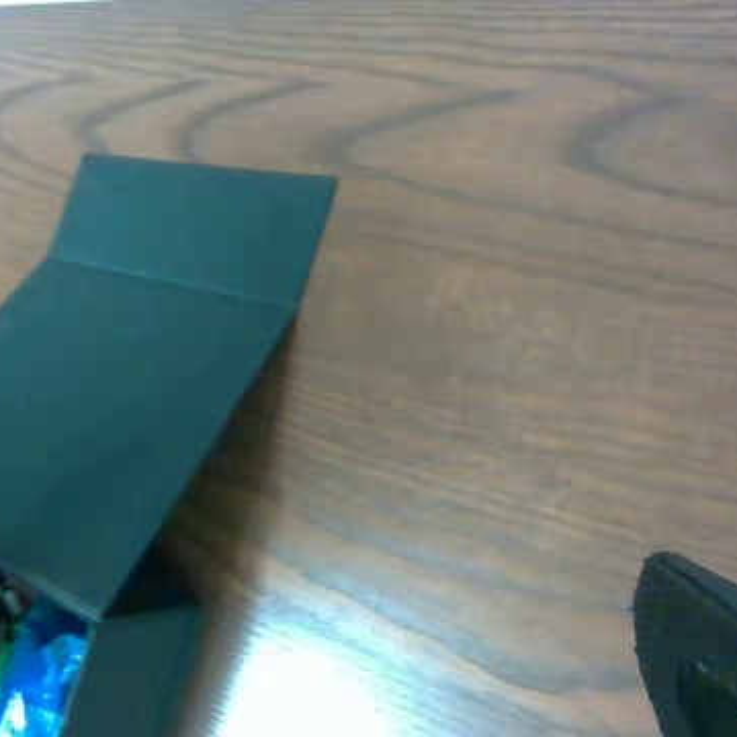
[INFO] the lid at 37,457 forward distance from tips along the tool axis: 220 millimeters.
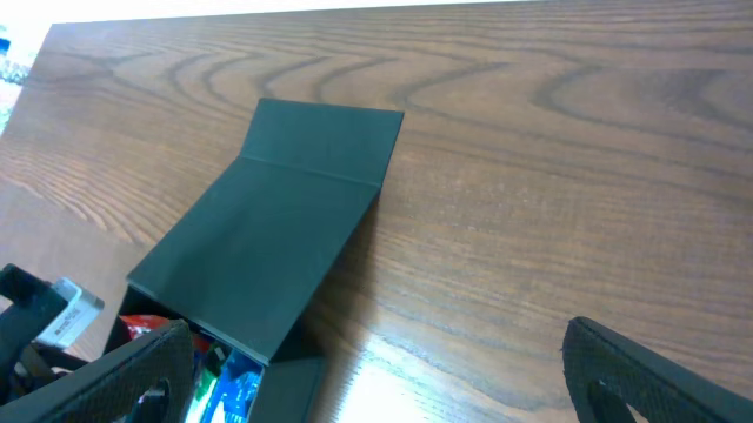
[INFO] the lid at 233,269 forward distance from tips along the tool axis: 222 millimeters.
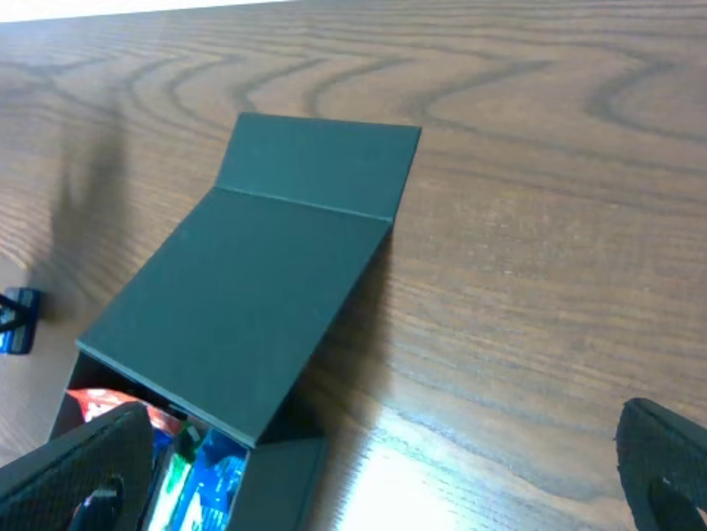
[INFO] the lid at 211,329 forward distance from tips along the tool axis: 223 millimeters.
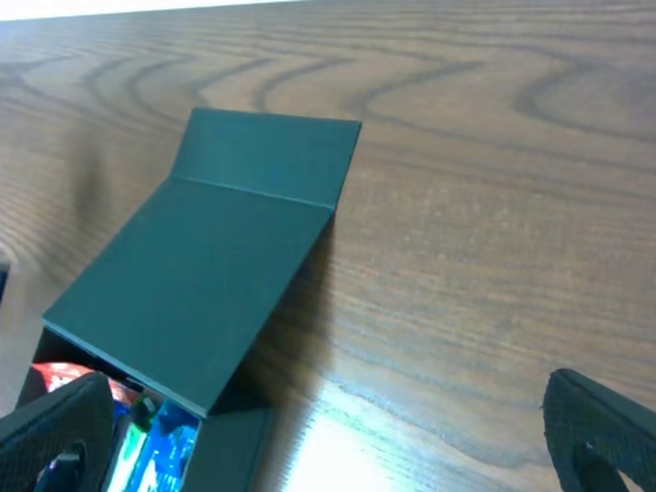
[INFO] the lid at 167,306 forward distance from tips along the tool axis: 224 millimeters.
